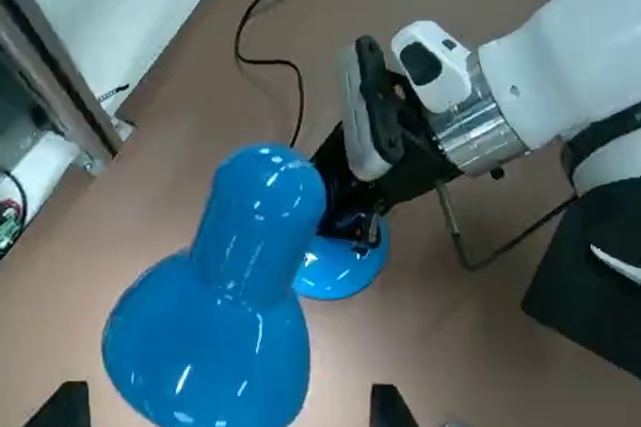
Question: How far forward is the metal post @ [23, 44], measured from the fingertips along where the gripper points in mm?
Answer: 228 millimeters

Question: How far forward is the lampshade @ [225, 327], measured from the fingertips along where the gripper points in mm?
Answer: 58 millimeters

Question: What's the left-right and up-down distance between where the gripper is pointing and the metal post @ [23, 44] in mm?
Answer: left by 176 millimeters; up by 170 millimeters

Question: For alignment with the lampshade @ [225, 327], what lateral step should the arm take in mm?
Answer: left by 7 millimeters

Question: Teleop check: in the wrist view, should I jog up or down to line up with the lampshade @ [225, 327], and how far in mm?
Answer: up by 2 millimeters

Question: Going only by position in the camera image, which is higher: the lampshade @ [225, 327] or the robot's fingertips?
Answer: the lampshade @ [225, 327]

